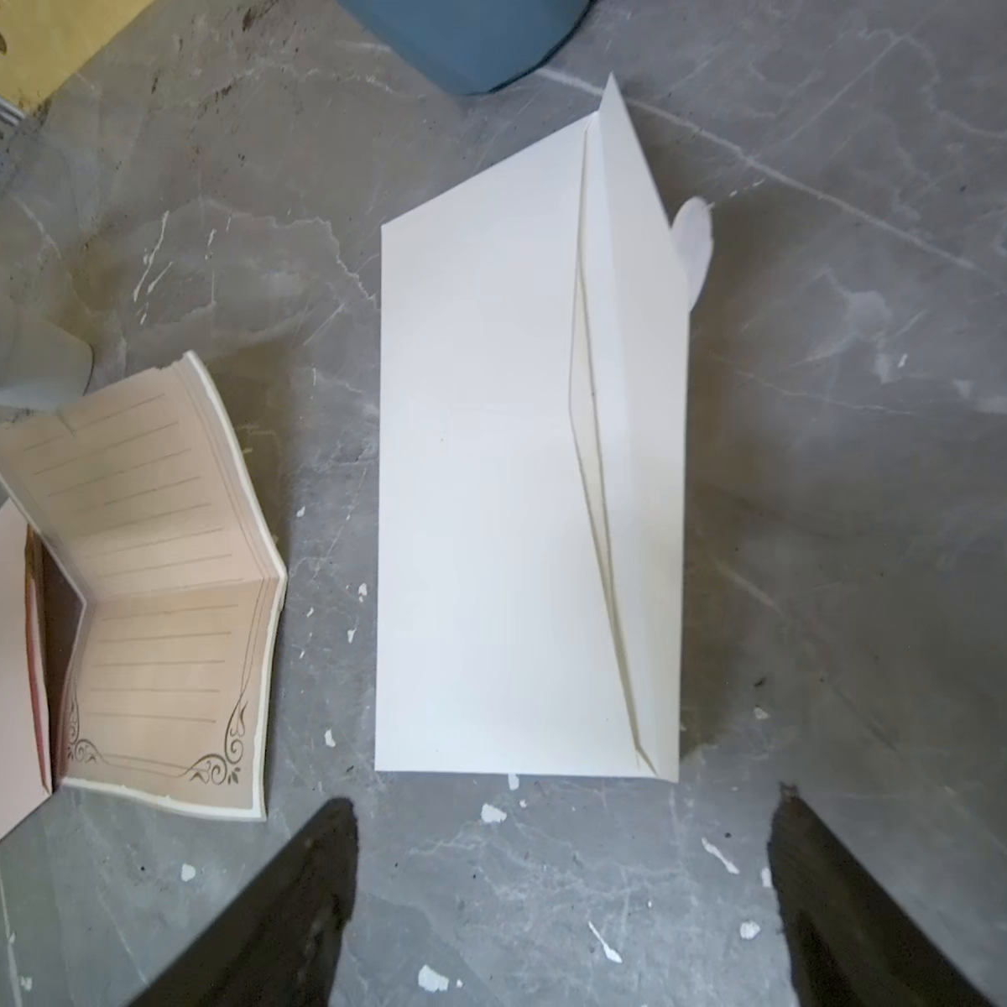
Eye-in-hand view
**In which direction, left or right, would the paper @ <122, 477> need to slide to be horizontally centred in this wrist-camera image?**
right

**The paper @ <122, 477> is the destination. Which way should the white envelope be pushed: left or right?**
left

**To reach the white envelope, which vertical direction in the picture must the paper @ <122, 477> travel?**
up

